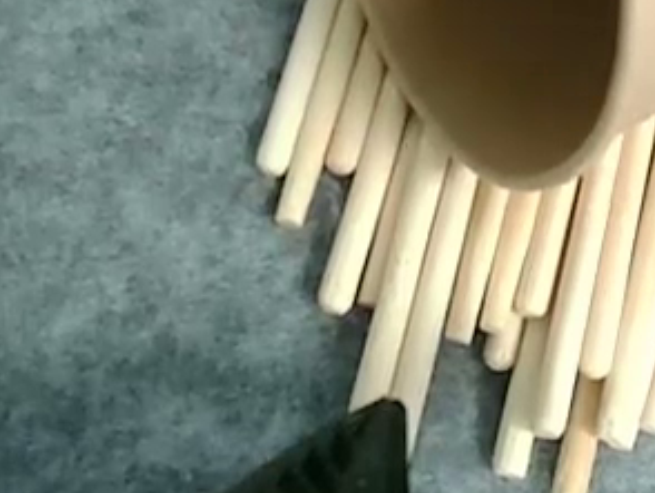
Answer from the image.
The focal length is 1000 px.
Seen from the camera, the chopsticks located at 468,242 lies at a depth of 165 millimeters.
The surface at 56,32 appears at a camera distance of 178 millimeters.
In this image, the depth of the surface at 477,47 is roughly 168 millimeters.
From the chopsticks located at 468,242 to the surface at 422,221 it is 9 millimeters.
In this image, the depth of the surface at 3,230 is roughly 166 millimeters.
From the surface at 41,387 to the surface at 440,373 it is 61 millimeters.
